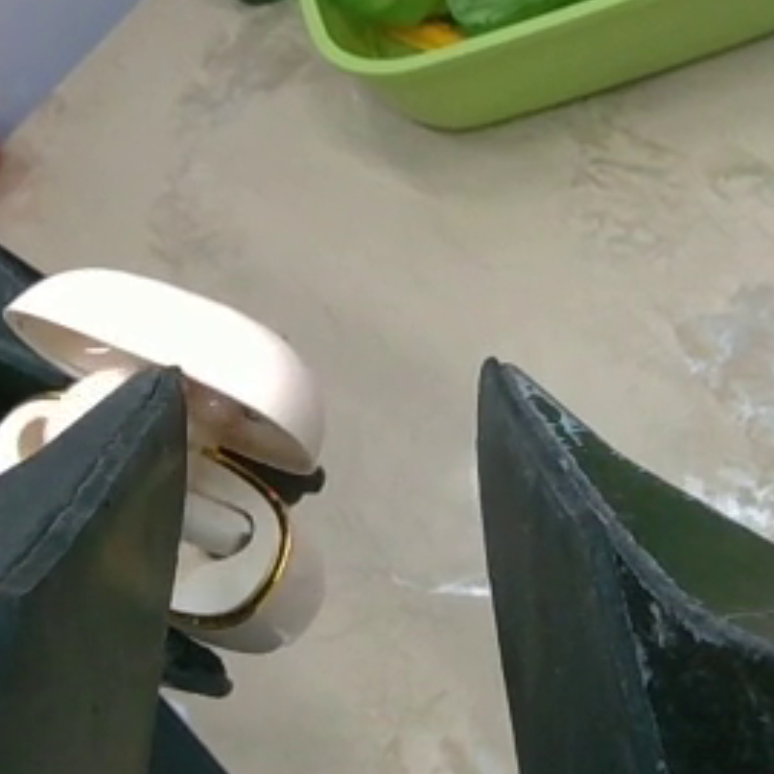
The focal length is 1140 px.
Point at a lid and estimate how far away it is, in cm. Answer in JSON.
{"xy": [87, 320], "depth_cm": 15.4}
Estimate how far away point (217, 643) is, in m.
0.156
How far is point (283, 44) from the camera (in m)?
0.716
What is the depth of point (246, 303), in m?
0.605
